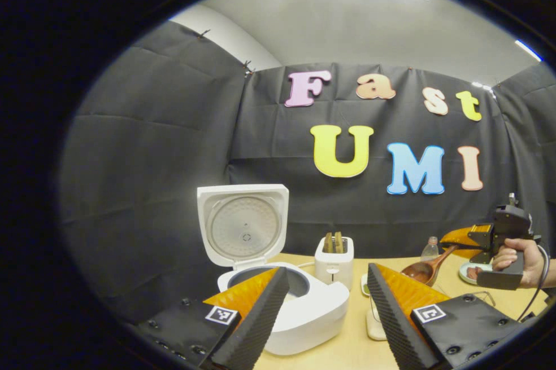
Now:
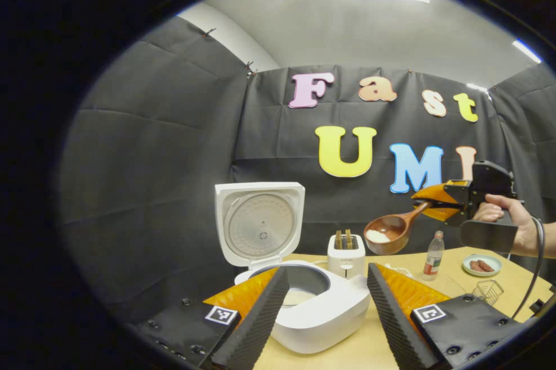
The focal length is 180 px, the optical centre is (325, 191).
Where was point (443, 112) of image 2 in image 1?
[444, 110]
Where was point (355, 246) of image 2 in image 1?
[344, 250]
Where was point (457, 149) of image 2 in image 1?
[459, 149]
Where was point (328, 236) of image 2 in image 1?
[319, 237]
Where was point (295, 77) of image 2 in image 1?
[291, 76]
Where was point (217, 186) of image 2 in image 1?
[199, 189]
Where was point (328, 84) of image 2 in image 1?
[324, 82]
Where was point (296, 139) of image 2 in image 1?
[292, 138]
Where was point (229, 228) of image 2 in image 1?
[211, 230]
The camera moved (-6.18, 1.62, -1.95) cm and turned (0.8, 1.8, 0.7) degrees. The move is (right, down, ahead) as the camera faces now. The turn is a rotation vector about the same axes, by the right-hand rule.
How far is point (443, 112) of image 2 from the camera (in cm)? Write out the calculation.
Match in image 1: (444, 110)
Lens distortion: too large to triangulate
Estimated depth ~ 94.5 cm
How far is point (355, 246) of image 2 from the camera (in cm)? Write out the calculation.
Match in image 1: (344, 250)
Lens distortion: too large to triangulate
Estimated depth ~ 68.1 cm
